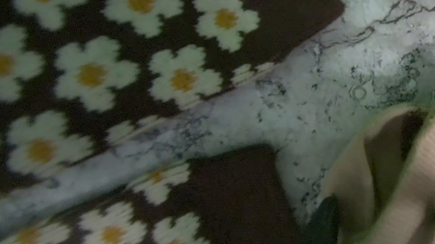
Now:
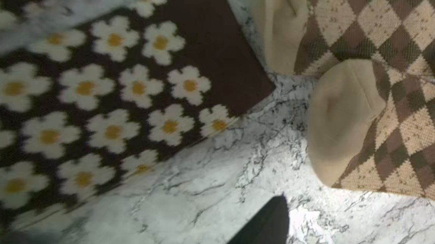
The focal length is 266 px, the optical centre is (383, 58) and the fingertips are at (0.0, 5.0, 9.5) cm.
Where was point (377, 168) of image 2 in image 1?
out of view
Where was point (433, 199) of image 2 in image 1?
out of view
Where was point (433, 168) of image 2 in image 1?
out of view
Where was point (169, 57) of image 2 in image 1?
out of view
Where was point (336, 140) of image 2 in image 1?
out of view
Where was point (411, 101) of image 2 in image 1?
out of view
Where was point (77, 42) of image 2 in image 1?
[59, 240]
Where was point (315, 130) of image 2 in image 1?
out of view
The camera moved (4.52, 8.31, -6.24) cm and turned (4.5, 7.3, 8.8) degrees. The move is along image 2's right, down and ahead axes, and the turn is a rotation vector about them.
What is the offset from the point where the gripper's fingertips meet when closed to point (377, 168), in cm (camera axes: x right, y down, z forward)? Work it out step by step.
In image 1: out of view, so can't triangulate
Depth: about 17.2 cm
Right of the camera: about -0.4 cm
Down from the camera: about 6.7 cm
Offset = (right, down, depth) - fingertips = (-0.4, 6.7, 17.2) - (0.0, 5.0, 9.5) = (-0.4, 1.7, 7.7) cm
Between the fingers? no
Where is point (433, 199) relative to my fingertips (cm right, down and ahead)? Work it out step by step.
In image 1: out of view, so can't triangulate
Depth: about 18.3 cm
Right of the camera: about 3.4 cm
Down from the camera: about 9.1 cm
Offset = (right, down, depth) - fingertips = (3.4, 9.1, 18.3) - (0.0, 5.0, 9.5) = (3.4, 4.1, 8.8) cm
Between the fingers? no
